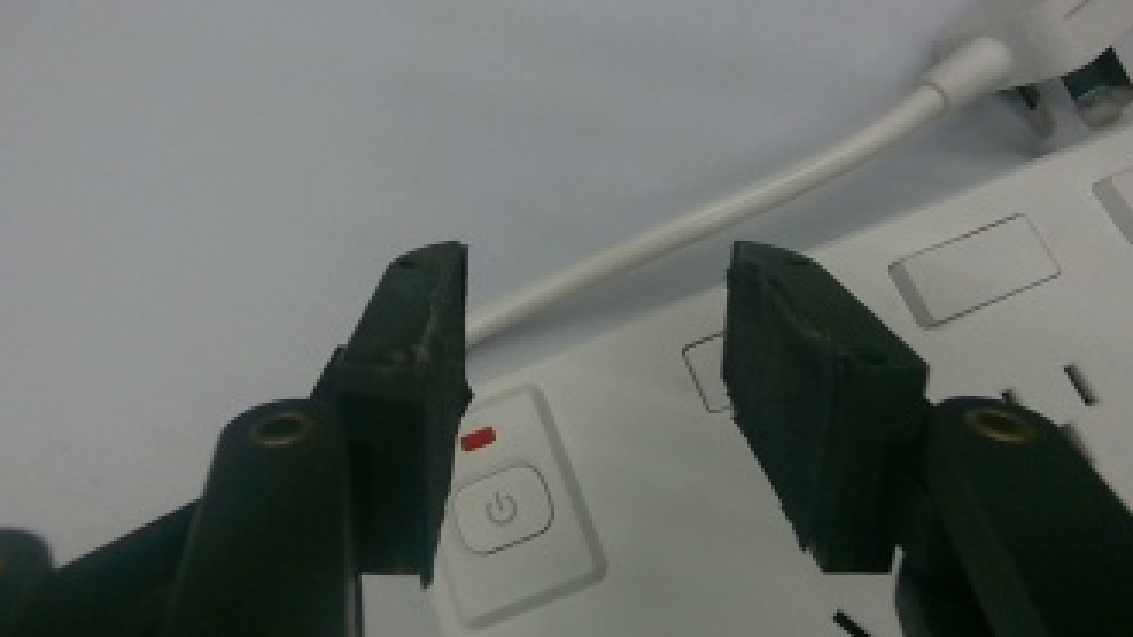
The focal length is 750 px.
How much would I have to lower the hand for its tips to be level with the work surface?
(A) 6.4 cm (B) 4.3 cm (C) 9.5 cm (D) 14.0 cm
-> (A) 6.4 cm
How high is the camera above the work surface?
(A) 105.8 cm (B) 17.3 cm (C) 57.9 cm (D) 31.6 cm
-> (B) 17.3 cm
